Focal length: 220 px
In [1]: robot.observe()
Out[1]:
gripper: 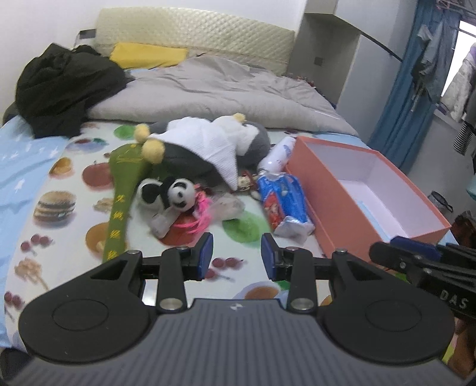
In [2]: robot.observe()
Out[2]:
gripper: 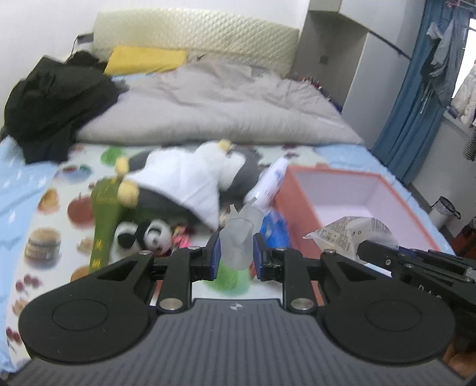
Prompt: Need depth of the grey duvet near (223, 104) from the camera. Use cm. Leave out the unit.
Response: 79.6

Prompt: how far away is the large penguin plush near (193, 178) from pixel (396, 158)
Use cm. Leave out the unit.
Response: 234.3

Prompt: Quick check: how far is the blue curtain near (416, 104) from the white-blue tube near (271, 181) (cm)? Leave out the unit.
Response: 220.0

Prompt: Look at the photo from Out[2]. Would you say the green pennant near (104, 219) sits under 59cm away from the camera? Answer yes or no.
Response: yes

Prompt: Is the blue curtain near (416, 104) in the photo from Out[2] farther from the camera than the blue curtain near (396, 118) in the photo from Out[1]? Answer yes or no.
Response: no

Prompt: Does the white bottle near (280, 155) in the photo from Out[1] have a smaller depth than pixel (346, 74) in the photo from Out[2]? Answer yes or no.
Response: yes

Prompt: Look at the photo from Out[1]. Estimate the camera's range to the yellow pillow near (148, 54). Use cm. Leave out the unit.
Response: 140.5

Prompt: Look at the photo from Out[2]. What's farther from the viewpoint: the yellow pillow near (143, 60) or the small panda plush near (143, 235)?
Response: yellow pillow

